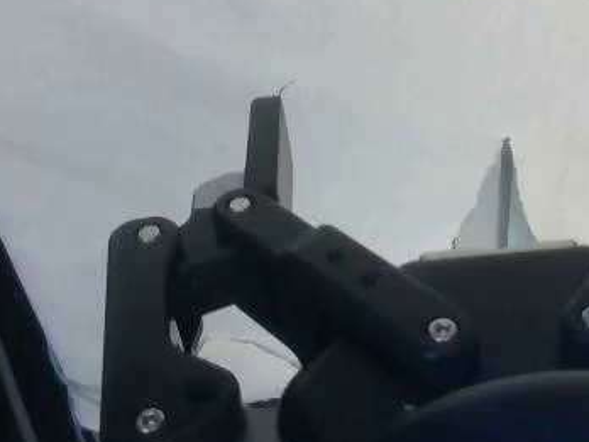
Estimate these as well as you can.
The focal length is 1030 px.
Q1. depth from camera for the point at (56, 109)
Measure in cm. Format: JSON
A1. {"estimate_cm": 70.2}

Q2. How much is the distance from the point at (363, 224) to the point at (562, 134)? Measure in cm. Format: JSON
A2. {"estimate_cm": 16.2}

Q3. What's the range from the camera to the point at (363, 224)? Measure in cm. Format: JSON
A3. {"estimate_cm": 76.6}

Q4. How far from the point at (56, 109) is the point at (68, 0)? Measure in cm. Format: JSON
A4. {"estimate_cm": 8.9}

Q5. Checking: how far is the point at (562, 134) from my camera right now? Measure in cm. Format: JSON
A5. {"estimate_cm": 69.3}

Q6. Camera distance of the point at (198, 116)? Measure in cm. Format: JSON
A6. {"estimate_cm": 69.9}

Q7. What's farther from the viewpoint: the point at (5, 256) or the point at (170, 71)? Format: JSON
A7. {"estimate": "point at (5, 256)"}

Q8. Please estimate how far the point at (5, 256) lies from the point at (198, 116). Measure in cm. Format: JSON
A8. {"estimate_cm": 23.7}

